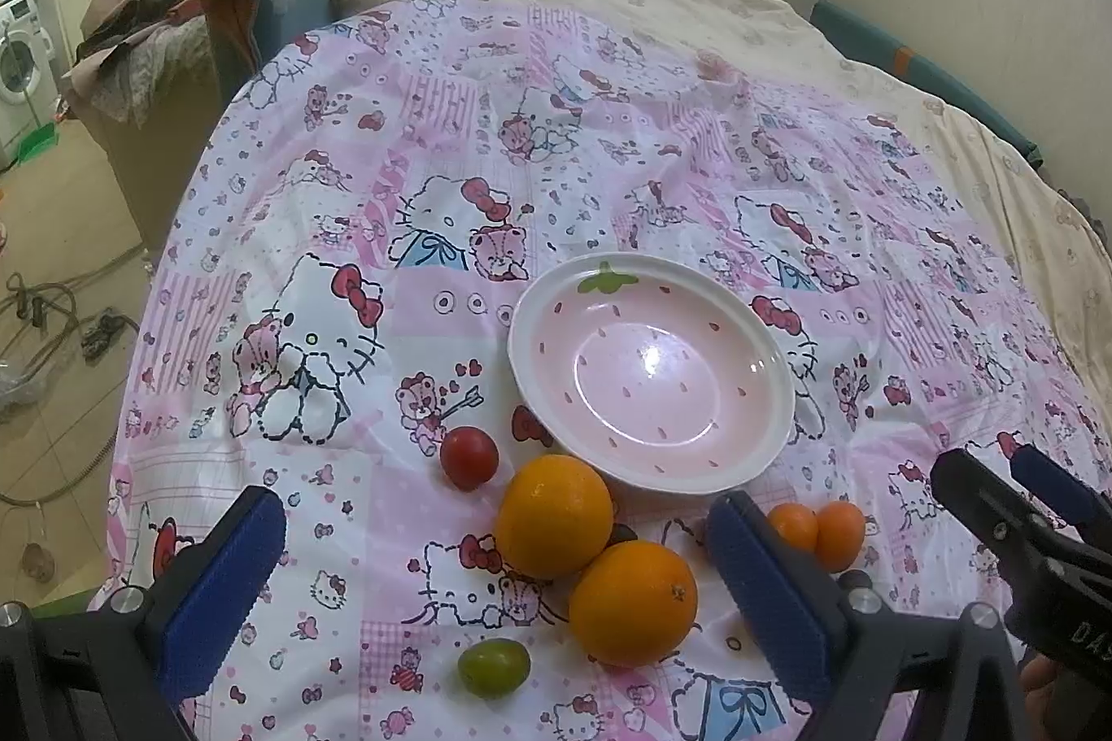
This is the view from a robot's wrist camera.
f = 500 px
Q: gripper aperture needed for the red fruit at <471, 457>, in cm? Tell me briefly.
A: 3.3 cm wide.
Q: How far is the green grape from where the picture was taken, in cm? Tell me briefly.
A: Roughly 18.5 cm.
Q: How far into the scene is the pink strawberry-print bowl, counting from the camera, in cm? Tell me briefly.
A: About 33.7 cm.
